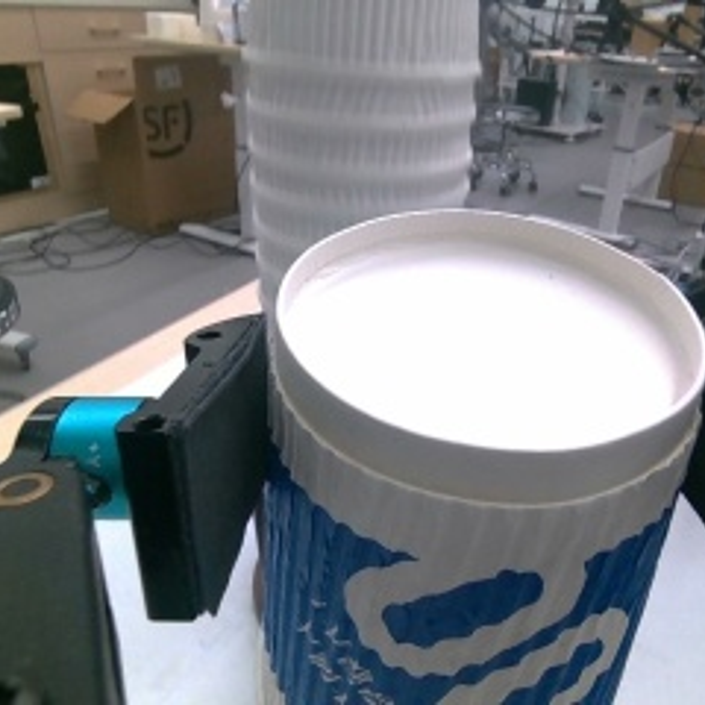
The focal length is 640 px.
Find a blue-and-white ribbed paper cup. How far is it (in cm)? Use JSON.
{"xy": [489, 351], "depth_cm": 8.6}
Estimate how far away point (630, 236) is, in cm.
293.3
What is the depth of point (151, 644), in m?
0.30
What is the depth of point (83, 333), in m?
1.84
